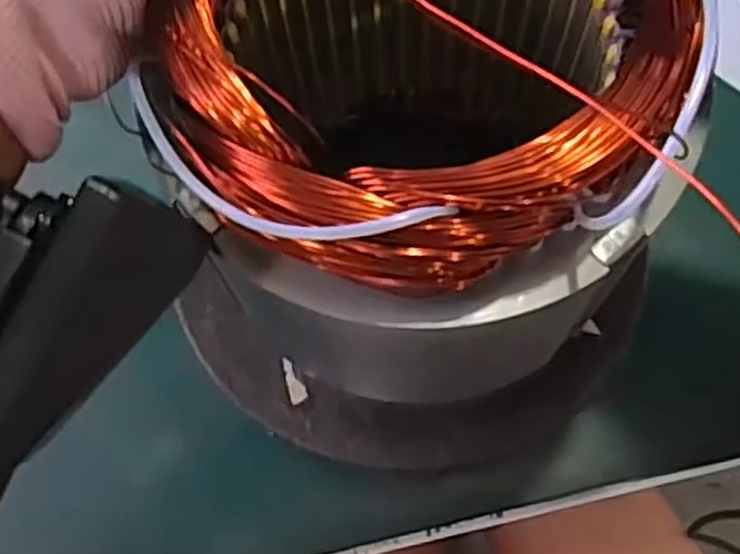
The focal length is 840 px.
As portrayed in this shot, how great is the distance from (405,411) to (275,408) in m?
0.051

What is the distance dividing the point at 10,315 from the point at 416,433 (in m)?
0.178

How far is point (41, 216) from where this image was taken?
19.5 cm

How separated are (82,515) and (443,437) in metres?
0.145

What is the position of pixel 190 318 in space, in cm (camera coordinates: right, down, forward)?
(-7.3, 1.6, 34.5)

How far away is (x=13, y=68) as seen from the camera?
6.86 inches

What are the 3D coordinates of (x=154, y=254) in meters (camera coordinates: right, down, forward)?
(-0.052, -0.006, 0.204)

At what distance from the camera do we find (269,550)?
338 millimetres

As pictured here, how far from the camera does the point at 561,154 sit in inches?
7.27

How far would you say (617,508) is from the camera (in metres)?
0.508

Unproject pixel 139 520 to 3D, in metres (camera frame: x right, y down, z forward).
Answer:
(-0.092, 0.096, 0.340)

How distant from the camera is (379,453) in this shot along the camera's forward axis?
32.4cm

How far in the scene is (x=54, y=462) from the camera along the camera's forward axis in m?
0.338

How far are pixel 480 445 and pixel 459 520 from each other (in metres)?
0.031

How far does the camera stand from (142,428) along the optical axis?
0.347 meters

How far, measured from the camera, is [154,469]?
34.5 cm

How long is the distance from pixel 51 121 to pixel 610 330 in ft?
0.757
